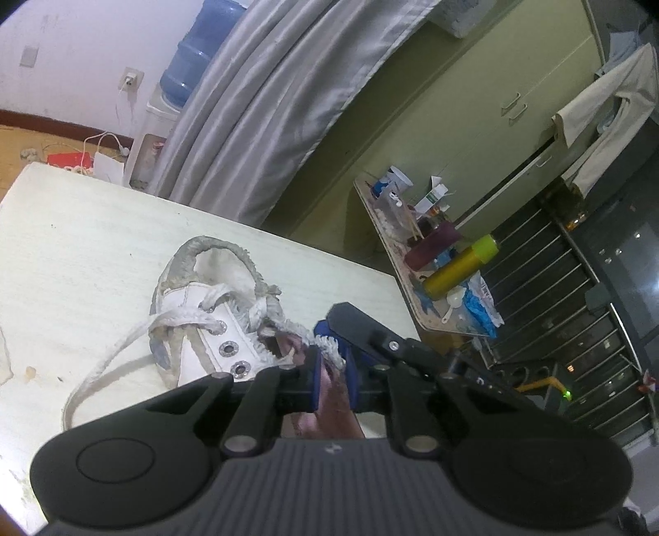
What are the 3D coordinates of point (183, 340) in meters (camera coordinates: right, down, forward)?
(-0.084, 0.032, 0.157)

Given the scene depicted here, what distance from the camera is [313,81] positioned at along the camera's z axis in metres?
0.550

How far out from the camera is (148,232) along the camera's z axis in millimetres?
259

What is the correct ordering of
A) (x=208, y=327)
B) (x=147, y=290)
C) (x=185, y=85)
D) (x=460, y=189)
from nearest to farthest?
(x=208, y=327) → (x=147, y=290) → (x=185, y=85) → (x=460, y=189)

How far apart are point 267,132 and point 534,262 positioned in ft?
5.938

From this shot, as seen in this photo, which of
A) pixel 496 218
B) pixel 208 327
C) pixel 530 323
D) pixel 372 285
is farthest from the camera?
pixel 530 323

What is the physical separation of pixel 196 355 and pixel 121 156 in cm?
125.2

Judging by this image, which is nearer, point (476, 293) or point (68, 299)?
point (68, 299)

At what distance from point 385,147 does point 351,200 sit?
0.241 metres

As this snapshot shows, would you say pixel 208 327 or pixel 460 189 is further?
pixel 460 189

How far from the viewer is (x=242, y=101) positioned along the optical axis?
69.9cm

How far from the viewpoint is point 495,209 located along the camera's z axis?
4.526ft

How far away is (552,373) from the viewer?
184 mm

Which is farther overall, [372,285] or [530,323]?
[530,323]

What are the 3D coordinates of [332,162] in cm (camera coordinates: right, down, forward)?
(0.2, -43.8, 105.2)

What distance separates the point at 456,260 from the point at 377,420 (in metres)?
0.583

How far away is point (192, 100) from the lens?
725 mm

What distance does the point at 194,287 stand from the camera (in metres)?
0.184

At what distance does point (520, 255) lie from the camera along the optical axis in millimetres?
1755

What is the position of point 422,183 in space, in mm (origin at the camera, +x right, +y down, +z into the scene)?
(358, -395, 1129)

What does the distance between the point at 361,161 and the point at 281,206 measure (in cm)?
41.8

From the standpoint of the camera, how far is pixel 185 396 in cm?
7.9

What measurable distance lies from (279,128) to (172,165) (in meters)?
0.450
